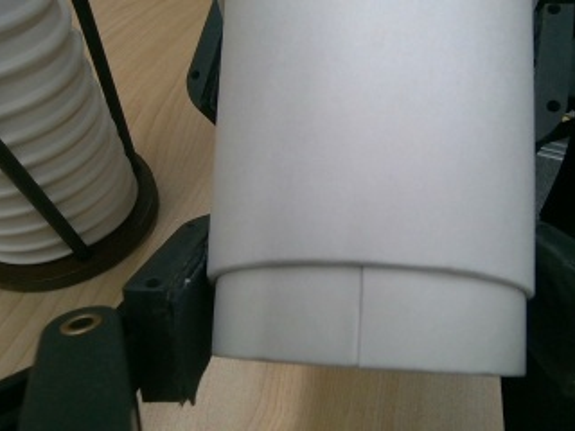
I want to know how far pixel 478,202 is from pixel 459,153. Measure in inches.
0.3 inches
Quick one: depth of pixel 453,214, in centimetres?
5.9 centimetres
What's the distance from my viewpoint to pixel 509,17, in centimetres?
6.5 centimetres
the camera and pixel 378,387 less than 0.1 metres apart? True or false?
false
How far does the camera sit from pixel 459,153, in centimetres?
6.0 centimetres
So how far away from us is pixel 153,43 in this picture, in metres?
0.364 metres
